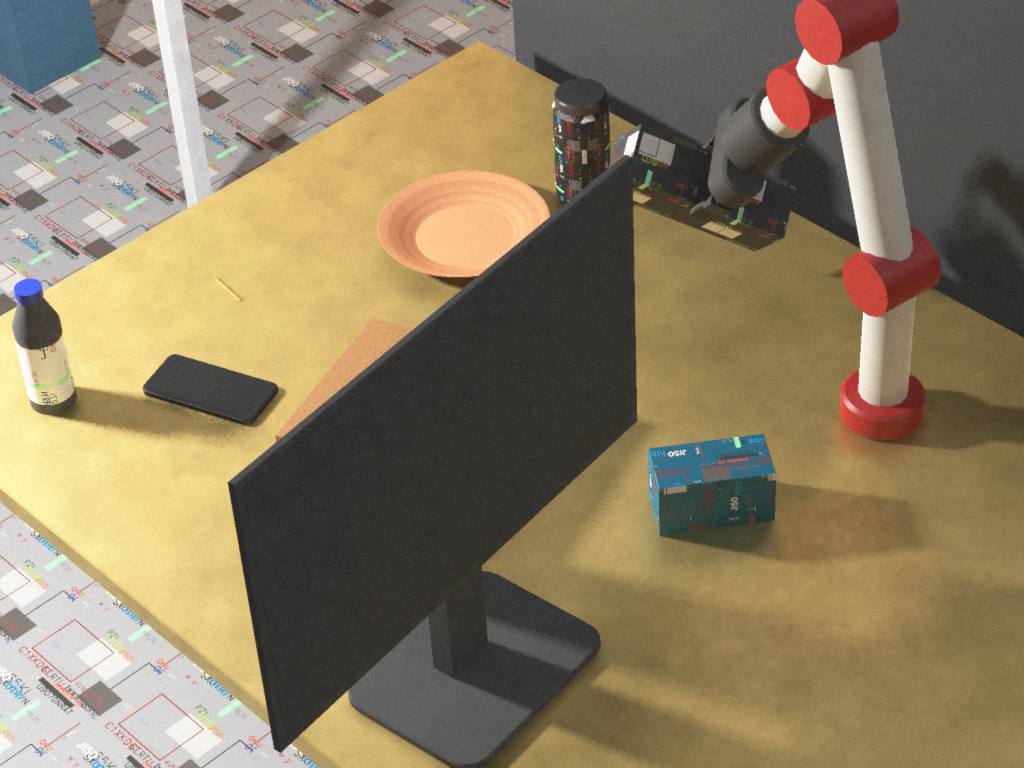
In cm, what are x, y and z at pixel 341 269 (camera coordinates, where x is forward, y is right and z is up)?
(290.0, -20.2, 13.6)

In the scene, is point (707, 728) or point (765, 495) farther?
point (765, 495)

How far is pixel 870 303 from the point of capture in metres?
2.522

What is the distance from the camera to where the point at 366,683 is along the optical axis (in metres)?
2.397

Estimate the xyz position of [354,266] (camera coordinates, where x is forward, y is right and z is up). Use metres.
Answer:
(2.903, -0.187, 0.140)

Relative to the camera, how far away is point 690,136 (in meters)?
3.140

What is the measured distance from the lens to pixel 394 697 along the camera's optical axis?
7.813 feet

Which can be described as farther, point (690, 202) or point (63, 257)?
point (63, 257)

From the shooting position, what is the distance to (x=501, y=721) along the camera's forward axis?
92.60 inches

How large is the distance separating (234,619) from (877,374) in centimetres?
72.4

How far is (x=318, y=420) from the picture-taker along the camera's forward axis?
2.011m

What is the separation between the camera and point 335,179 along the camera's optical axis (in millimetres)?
3034

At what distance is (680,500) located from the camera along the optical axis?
2.512 meters

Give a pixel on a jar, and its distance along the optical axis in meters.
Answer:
(580, 135), 2.889 meters

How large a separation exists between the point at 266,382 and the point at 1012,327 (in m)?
0.875

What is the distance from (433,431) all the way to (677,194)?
0.663 m

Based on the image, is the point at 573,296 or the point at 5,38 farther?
the point at 5,38

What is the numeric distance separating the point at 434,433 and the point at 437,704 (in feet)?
1.109

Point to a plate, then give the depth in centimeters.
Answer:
[459,221], 295.2 centimeters
